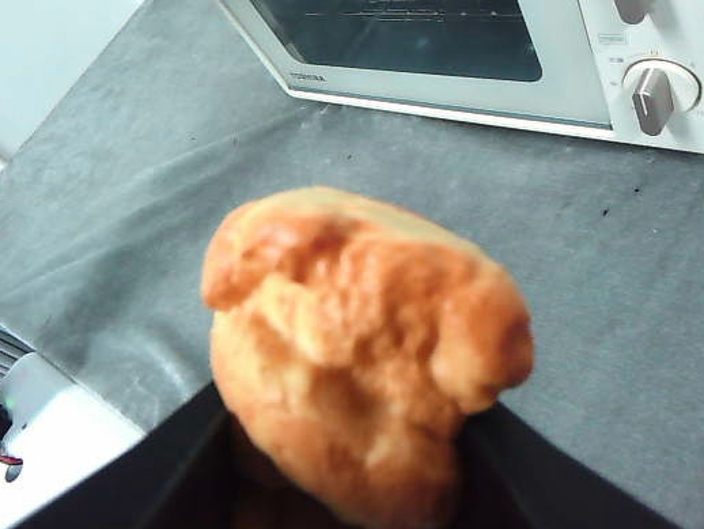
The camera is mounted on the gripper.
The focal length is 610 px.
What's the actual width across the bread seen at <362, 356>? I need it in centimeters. about 4.3 cm
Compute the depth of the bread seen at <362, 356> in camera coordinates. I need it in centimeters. about 8.1 cm
